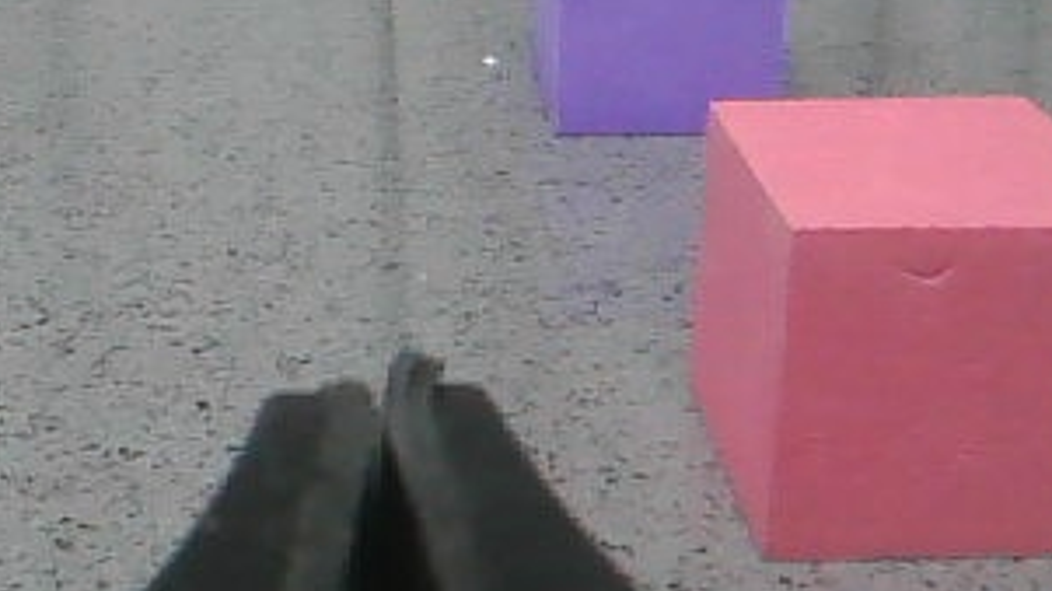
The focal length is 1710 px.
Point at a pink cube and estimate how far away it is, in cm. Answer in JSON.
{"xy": [924, 271], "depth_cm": 26.7}
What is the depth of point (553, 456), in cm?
31.4
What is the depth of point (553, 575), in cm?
8.9
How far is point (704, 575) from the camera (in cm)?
27.9
